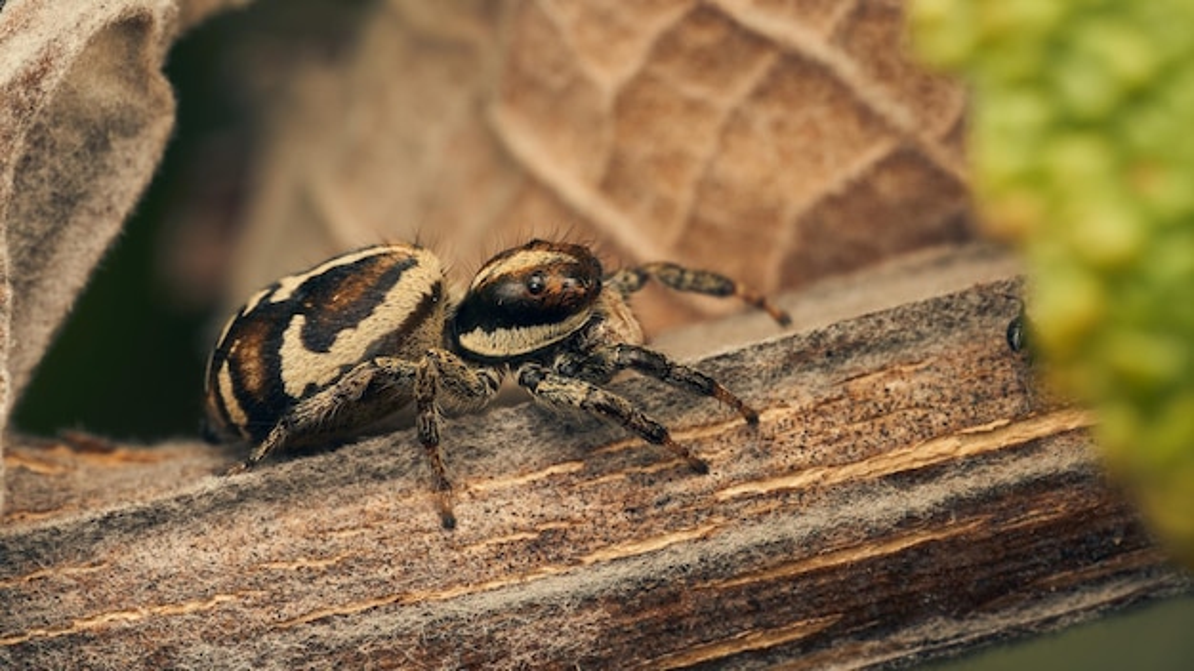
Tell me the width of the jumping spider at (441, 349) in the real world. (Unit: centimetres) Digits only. 0.5
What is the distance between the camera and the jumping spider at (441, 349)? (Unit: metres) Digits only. 0.040
